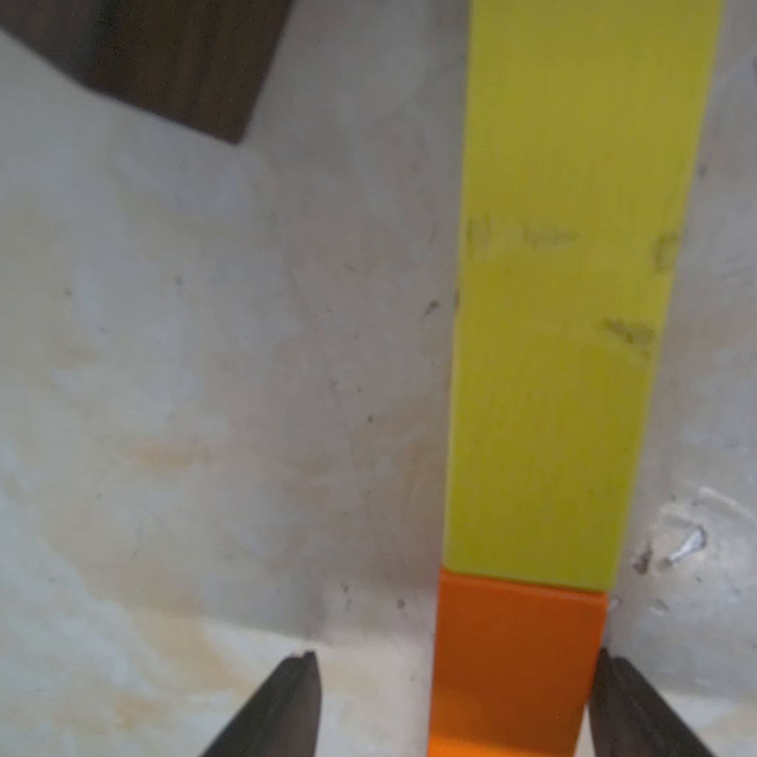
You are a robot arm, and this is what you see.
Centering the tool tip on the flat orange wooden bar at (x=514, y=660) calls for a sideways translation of 0.013 m right.
